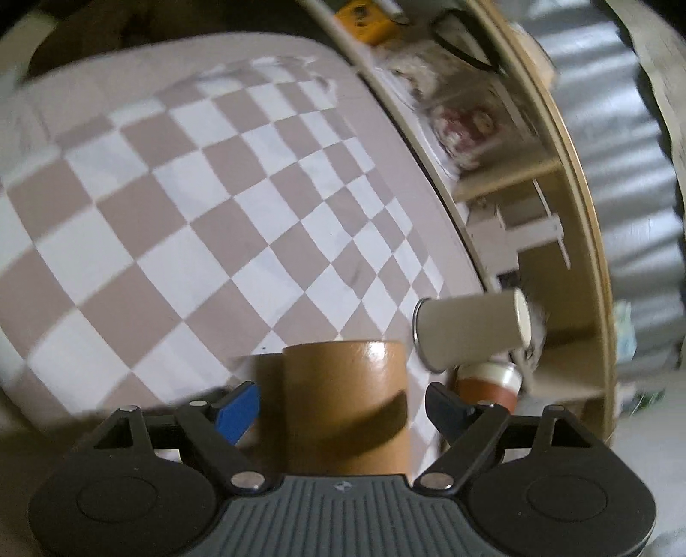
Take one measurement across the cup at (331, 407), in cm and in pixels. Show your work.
Physical span ≈ 6.3 cm
Opposite edges: (283, 409), (408, 406)
Span in the image = √((408 − 283)² + (409 − 406)²) = 125 px
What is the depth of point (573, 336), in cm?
93.1
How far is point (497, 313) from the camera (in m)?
0.271
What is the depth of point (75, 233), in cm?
11.4
